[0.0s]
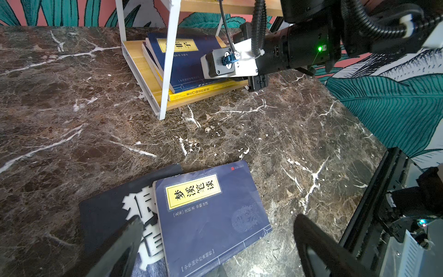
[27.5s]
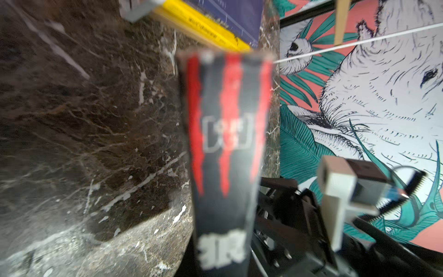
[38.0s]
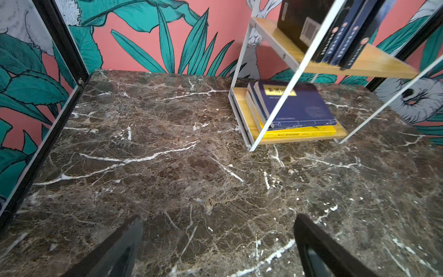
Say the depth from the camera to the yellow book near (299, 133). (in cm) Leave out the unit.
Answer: 37.8
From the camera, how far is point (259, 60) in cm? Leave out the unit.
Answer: 57.6
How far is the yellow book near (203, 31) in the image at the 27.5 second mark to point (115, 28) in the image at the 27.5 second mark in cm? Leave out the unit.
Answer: 11.2
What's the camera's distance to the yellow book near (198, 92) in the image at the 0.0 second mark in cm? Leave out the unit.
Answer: 34.6
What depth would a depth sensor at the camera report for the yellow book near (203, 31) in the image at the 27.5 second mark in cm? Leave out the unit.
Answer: 22.5
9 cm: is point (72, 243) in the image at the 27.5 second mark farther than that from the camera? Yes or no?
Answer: Yes.
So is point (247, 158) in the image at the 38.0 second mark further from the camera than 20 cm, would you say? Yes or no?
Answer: Yes.
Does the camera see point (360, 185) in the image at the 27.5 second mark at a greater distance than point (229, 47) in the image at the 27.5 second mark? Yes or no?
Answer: No.
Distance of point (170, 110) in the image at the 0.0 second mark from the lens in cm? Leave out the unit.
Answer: 35.3
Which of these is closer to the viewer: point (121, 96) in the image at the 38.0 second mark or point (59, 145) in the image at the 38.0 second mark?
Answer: point (59, 145) in the image at the 38.0 second mark
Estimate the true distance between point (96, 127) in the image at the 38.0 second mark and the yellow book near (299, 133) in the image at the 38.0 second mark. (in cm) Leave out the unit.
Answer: 47.1
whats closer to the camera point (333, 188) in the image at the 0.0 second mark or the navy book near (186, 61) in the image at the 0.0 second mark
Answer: navy book near (186, 61) in the image at the 0.0 second mark
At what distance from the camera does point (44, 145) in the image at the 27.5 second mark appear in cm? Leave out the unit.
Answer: 12.9
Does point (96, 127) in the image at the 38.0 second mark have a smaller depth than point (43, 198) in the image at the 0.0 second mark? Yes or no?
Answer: No.
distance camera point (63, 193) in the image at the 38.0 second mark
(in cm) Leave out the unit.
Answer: 25.8
